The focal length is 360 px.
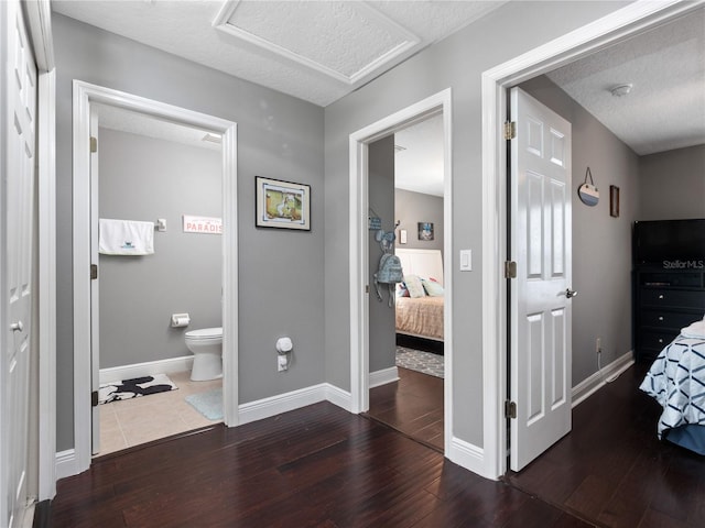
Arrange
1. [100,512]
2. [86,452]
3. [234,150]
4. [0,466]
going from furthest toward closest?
[234,150], [86,452], [100,512], [0,466]

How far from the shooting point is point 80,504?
5.63 ft

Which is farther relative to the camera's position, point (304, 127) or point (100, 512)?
point (304, 127)

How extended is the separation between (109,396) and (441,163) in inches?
177

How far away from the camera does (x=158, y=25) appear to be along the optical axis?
2051 millimetres

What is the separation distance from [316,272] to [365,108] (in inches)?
52.6

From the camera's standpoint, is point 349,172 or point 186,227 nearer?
point 349,172

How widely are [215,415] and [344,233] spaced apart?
1683 millimetres

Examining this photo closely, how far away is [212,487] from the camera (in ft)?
6.06

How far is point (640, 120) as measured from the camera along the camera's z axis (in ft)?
11.3

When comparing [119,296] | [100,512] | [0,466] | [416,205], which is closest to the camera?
[0,466]

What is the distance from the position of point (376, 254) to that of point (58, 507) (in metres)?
2.59

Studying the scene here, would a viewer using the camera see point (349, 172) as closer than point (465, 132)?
No

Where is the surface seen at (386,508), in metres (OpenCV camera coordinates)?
(0.16, 1.13, 1.68)

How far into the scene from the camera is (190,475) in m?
1.95

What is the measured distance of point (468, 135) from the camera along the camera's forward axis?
6.63 feet

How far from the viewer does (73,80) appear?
198 cm

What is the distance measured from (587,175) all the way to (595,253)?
71 centimetres

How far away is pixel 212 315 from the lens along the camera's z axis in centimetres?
416

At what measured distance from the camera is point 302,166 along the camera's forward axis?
2.95 metres

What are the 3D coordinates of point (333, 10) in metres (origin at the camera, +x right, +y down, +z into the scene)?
(-0.10, -1.35, 1.93)

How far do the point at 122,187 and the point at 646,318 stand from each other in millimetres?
5786

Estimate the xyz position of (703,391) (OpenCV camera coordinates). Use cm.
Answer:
(201, 73, 208)
